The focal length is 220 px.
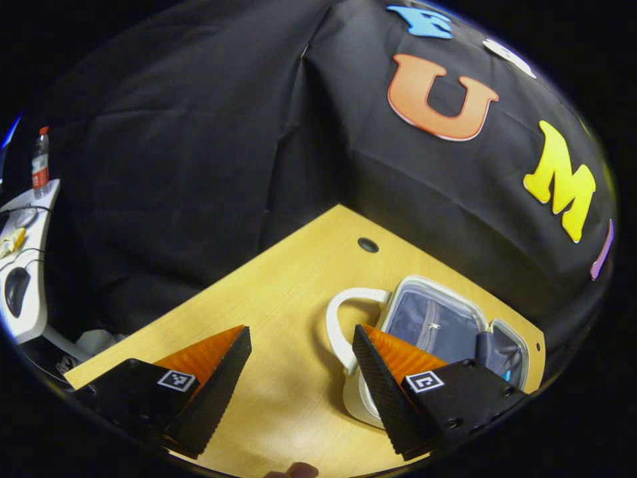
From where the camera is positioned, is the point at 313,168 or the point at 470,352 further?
the point at 313,168

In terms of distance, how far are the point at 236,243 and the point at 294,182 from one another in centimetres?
30.0

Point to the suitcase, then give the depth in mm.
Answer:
[435, 325], 245 mm

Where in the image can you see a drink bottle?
[40, 159]

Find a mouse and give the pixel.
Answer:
[16,288]

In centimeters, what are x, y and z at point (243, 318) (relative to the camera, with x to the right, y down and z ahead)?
(-8.4, 10.2, 21.3)

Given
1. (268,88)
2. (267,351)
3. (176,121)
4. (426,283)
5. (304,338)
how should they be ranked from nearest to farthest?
(267,351) → (304,338) → (426,283) → (176,121) → (268,88)

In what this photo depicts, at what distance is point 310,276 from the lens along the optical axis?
320 millimetres

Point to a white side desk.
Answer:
(28,265)

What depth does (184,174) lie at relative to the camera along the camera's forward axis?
1.528 ft

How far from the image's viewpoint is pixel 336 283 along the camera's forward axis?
1.074ft

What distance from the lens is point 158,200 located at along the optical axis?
1.513 feet

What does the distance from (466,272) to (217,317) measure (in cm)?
64.1

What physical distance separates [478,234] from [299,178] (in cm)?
56.6

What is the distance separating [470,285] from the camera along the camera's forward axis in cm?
49.3

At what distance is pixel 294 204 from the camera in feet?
2.233

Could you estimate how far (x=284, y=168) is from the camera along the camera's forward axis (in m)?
0.616

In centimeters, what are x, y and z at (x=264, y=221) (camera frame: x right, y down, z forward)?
(-18.3, -6.8, 70.1)

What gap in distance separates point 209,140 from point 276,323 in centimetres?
51.7

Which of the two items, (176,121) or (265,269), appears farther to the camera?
(176,121)

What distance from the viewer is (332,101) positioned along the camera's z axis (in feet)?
1.565
